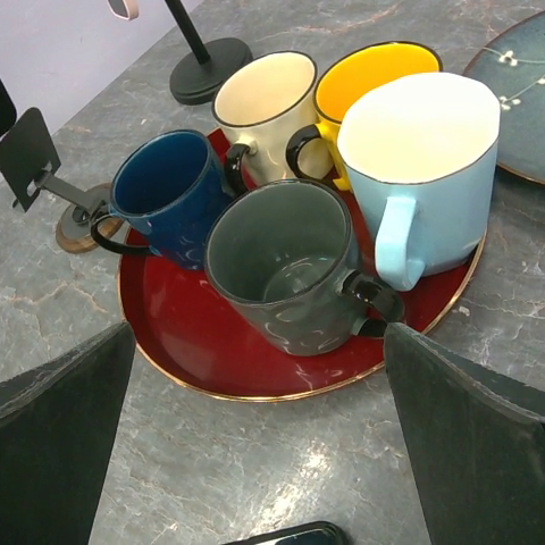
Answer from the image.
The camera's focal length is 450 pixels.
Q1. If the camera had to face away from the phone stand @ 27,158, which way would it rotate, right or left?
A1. Right.

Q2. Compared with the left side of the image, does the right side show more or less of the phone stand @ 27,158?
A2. Less.

